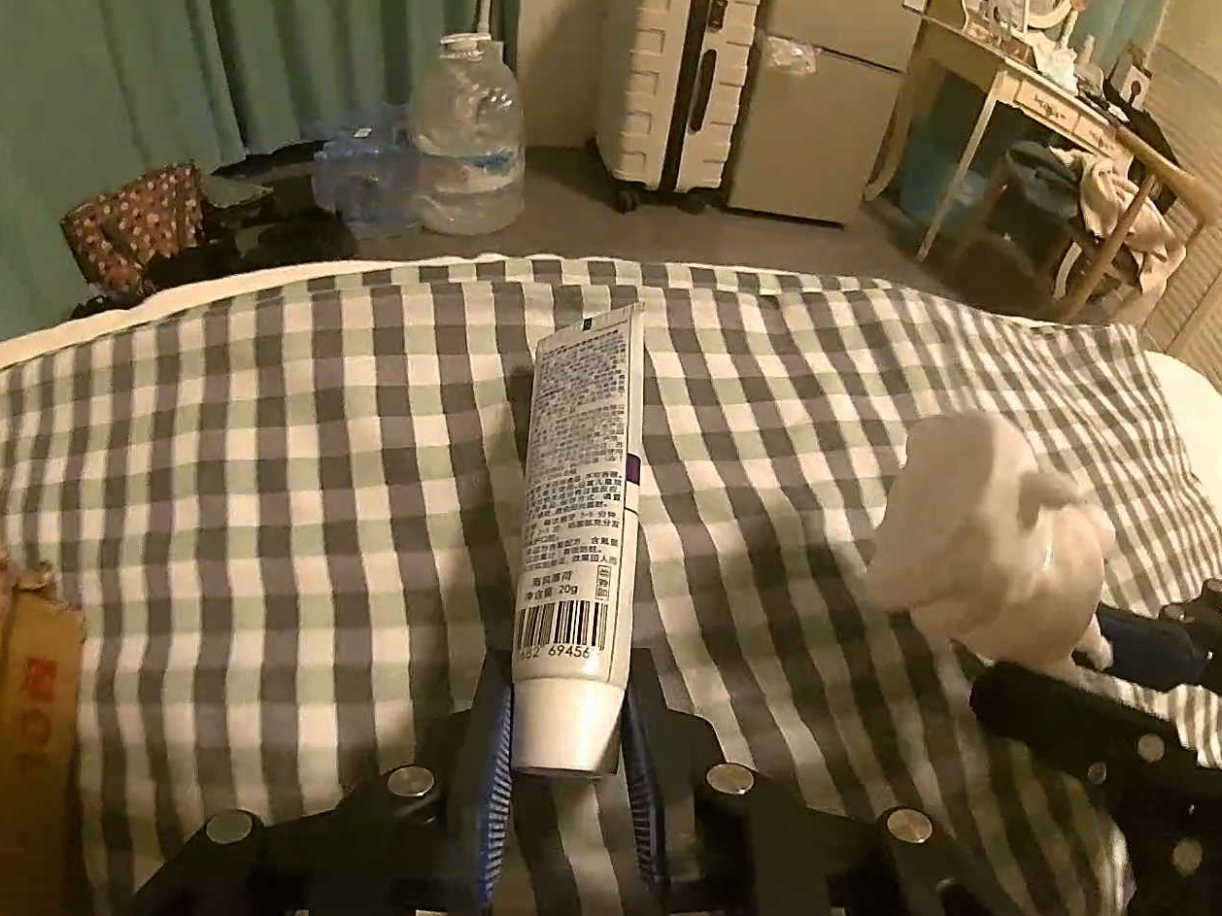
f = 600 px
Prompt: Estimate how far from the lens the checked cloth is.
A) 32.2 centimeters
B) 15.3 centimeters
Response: B) 15.3 centimeters

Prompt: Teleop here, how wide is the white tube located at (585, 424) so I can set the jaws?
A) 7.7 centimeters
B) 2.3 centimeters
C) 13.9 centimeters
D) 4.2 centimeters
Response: B) 2.3 centimeters

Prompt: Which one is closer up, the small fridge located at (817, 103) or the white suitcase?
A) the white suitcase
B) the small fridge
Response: A) the white suitcase

